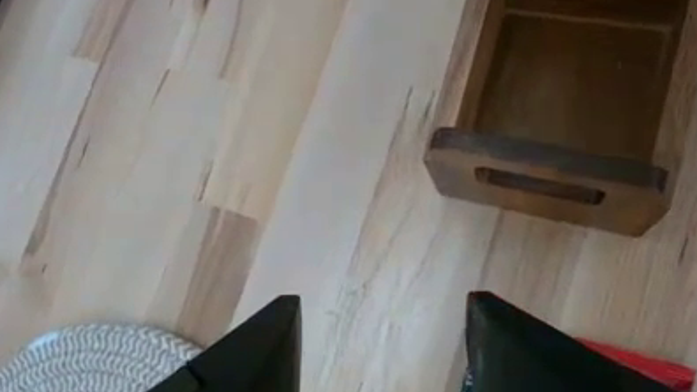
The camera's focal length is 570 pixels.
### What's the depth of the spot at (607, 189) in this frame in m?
0.169 meters

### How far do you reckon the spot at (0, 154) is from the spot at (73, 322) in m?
0.113 meters

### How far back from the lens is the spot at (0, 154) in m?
0.321 meters

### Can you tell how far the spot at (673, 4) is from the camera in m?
0.209 meters

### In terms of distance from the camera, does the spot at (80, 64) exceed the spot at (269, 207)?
yes

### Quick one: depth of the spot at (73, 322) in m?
0.280 meters

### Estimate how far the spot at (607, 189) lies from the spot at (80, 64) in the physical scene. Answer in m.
0.282 meters

